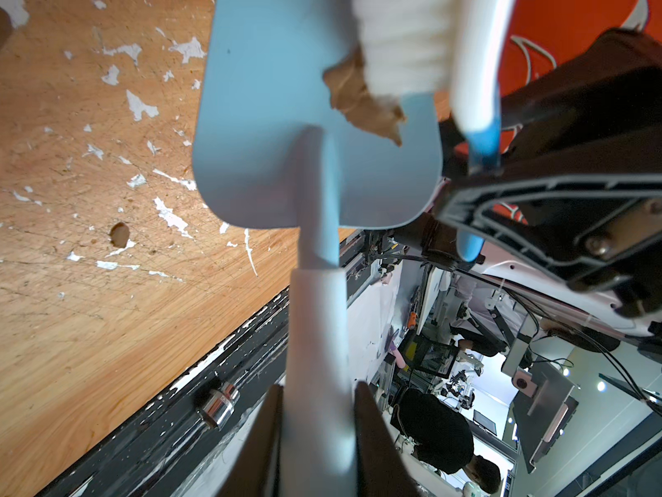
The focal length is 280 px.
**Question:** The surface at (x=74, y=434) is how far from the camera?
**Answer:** 0.171 metres

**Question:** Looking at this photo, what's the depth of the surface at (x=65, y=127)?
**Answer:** 0.121 metres

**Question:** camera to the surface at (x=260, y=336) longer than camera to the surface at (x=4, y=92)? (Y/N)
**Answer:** Y

